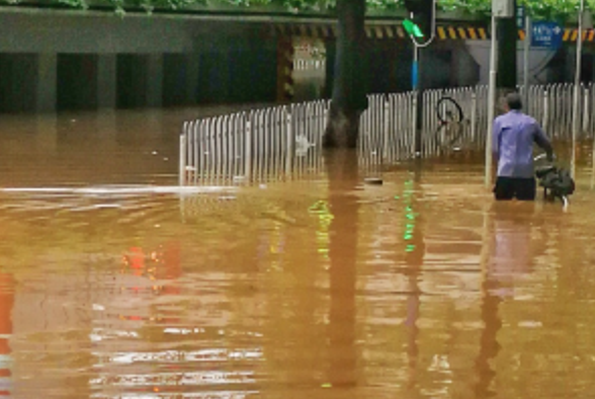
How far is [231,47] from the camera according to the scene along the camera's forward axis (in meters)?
47.2

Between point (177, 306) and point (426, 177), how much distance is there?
12844 mm

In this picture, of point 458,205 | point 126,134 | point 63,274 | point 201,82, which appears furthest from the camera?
point 201,82

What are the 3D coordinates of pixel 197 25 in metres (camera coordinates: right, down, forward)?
(-2.61, -4.55, 42.53)

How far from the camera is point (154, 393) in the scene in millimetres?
8124

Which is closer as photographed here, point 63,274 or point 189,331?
point 189,331

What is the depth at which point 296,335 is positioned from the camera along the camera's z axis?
9.82m

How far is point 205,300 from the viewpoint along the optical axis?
36.2 ft

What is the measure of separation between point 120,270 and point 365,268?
193 centimetres

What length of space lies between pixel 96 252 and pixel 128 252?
270 millimetres

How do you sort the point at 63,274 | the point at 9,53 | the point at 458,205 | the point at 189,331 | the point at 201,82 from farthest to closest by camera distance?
the point at 201,82 > the point at 9,53 > the point at 458,205 > the point at 63,274 > the point at 189,331

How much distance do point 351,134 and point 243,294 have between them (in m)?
15.3

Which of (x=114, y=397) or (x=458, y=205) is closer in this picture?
(x=114, y=397)

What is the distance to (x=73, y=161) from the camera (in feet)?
81.2

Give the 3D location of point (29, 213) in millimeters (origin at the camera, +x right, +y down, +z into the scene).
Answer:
(-2720, 147, 16472)

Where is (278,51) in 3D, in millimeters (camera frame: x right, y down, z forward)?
(-547, -4229, 46714)

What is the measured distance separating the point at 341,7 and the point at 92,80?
15710mm

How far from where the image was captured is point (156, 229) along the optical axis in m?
15.3

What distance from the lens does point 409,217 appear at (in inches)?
670

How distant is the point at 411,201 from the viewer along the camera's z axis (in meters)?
19.0

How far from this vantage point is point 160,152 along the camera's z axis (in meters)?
27.0

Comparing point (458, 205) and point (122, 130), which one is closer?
point (458, 205)

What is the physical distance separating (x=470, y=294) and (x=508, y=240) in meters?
3.62
